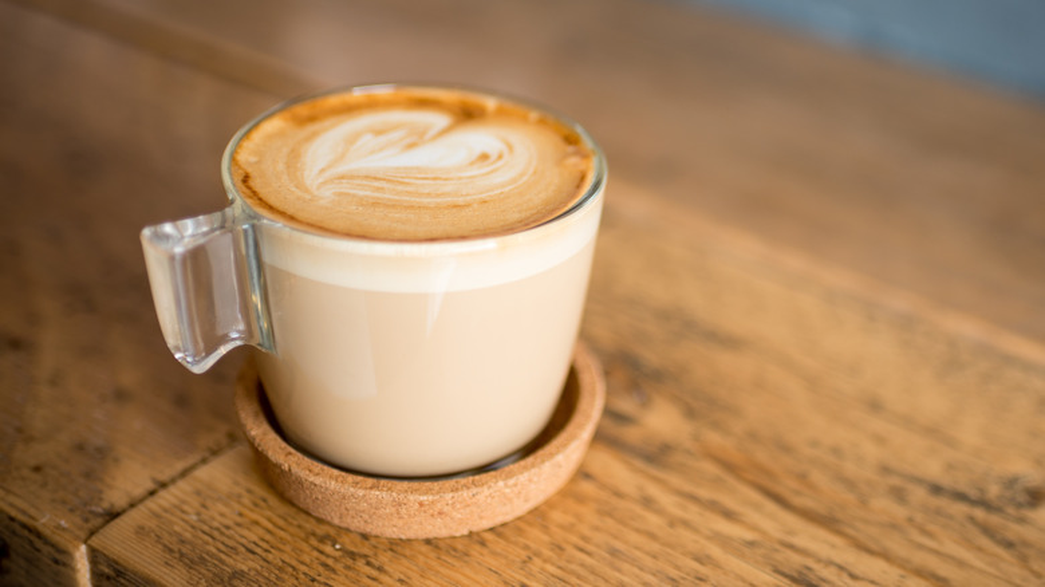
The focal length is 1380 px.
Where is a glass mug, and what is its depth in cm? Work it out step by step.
Position in the image: (382, 327)
Edge pixels: (153, 295), (571, 351)
Apparent size = √((571 − 153)² + (351 − 295)²) = 422 px
Physical size ≈ 9.3 cm
Distance from the camera = focal length × physical size ÷ apparent size = 1380 × 9.3 ÷ 422 = 30.4 cm
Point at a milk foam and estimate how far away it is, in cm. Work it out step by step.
Position in the image: (413, 166)
Edge pixels: (231, 166), (592, 166)
Apparent size = 592 − 231 = 361 px
Physical size ≈ 8.5 cm
Distance from the camera = focal length × physical size ÷ apparent size = 1380 × 8.5 ÷ 361 = 32.5 cm
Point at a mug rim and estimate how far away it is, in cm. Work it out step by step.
Position in the image: (411, 244)
Edge pixels: (221, 174), (604, 177)
Apparent size = √((604 − 221)² + (177 − 174)²) = 383 px
Physical size ≈ 8.4 cm
Distance from the camera = focal length × physical size ÷ apparent size = 1380 × 8.4 ÷ 383 = 30.3 cm
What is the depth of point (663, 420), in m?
0.38
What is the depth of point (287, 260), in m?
0.29
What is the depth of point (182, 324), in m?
0.30
